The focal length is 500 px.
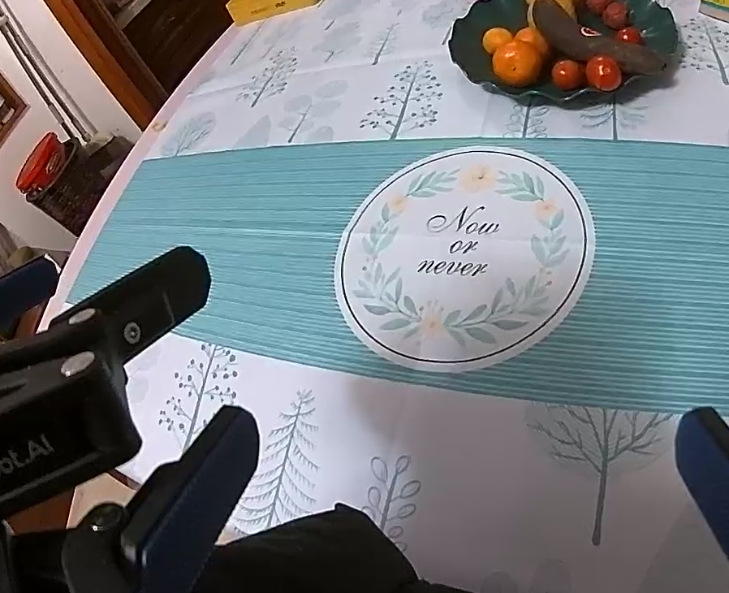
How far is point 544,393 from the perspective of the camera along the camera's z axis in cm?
29.4

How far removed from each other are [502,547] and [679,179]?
299mm

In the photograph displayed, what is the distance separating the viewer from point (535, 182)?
1.226 ft

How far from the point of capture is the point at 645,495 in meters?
0.237

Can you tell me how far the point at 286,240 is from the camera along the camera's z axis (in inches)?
17.73

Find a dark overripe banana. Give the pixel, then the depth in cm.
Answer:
(592,36), 36.4 cm

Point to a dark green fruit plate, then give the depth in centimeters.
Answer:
(661, 28), 38.5 centimeters

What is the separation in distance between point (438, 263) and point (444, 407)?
0.369 ft

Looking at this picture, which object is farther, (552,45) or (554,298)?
(552,45)

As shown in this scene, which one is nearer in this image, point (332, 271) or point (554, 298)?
point (554, 298)

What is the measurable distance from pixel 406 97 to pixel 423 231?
182 mm

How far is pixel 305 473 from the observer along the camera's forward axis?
1.091 ft

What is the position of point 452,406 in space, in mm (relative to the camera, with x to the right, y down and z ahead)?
(56, 72, 315)

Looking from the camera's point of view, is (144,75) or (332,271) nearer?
(332,271)

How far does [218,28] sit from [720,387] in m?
1.924

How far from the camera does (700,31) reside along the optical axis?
0.387 metres

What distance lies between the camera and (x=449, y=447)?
30.2 cm

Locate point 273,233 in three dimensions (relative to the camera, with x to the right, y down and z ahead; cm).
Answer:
(-8.6, -5.8, 46.1)

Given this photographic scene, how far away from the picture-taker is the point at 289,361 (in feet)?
1.258
